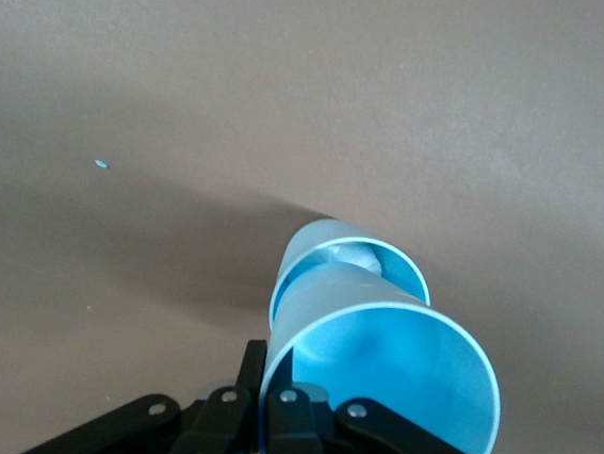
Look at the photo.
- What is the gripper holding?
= Cup
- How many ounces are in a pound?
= 16 ounces
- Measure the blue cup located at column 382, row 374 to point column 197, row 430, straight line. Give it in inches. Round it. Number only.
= 5
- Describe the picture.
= A black gripper holds a light blue cup partly inside or over another light blue cup on a plain greyish-brown surface.
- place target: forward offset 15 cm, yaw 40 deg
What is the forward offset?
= 15 cm
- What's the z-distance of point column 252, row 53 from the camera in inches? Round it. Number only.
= 9
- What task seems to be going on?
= Stacking or unstacking cups
